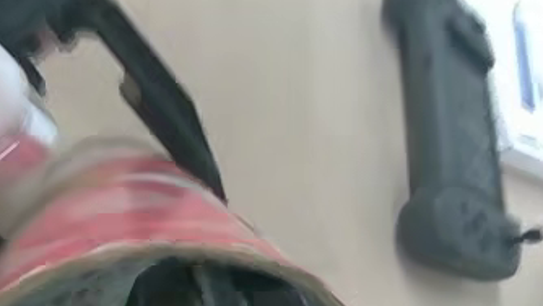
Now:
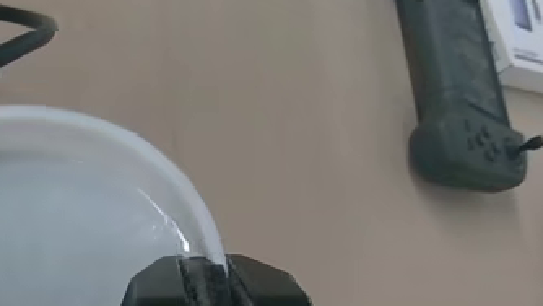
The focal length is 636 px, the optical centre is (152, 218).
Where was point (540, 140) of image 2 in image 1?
[538, 234]
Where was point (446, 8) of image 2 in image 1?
[453, 77]
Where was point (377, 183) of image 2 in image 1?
[361, 258]
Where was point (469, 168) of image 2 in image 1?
[460, 254]
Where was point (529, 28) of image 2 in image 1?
[531, 109]
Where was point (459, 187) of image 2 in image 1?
[445, 272]
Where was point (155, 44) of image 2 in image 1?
hidden
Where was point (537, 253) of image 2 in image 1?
out of view
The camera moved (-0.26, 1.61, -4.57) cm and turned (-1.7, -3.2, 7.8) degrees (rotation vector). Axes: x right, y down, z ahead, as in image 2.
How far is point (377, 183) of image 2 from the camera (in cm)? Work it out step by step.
Same point in image 1: (361, 258)
Lens distortion: small
Without the rotation = (361, 258) rotated by (1.7, 3.2, -7.8) degrees = (403, 208)
Disparity in x = 403 - 377 = 26 px
Pixels from centre = 403 - 152 = 251 px
Depth = (focal length * move right - pixels from centre * move ahead) / disparity = (636 * (-0.26) - 251 * (-4.57)) / 26 = (-165.36 - (-1147.07)) / 26 = 981.71 / 26 = 37.8 cm
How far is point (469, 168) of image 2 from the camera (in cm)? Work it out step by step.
Same point in image 1: (460, 254)
Lens distortion: small
Without the rotation = (460, 254) rotated by (1.7, 3.2, -7.8) degrees = (506, 190)
Disparity in x = 506 - 469 = 37 px
Pixels from centre = 506 - 152 = 354 px
Depth = (focal length * move right - pixels from centre * move ahead) / disparity = (636 * (-0.26) - 354 * (-4.57)) / 37 = (-165.36 - (-1617.78)) / 37 = 1452.42 / 37 = 39.3 cm
